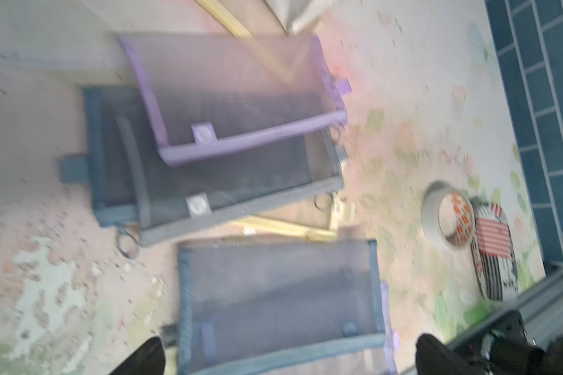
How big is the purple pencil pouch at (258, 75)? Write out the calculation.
Real size ≈ 23.0 cm
Edges: (144, 101), (324, 61)
Apparent size = √((324 − 144)² + (101 − 61)²) = 184 px
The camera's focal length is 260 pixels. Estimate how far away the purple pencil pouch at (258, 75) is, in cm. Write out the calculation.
Depth = focal length × real size ÷ apparent size = 260 × 23.0 ÷ 184 = 32.5 cm
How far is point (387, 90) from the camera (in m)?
0.414
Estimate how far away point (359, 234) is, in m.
0.359
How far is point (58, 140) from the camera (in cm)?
23.4
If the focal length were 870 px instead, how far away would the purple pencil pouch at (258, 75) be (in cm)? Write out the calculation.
Depth = focal length × real size ÷ apparent size = 870 × 23.0 ÷ 184 = 108.8 cm
